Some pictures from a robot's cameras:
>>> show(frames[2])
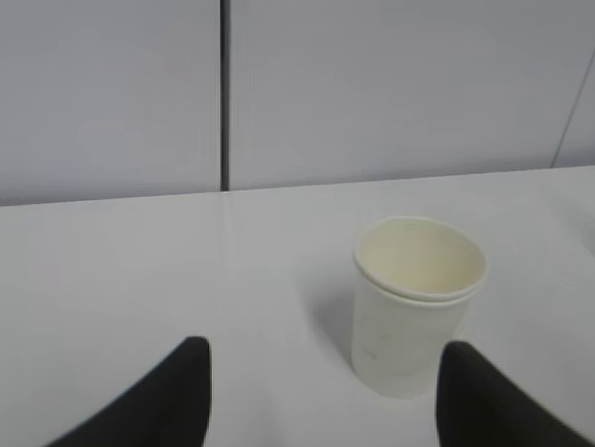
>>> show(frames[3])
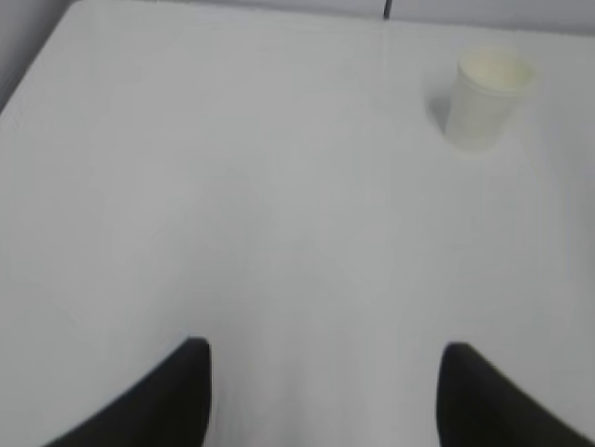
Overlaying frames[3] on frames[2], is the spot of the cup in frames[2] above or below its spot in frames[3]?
Below
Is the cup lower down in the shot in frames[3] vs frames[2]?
No
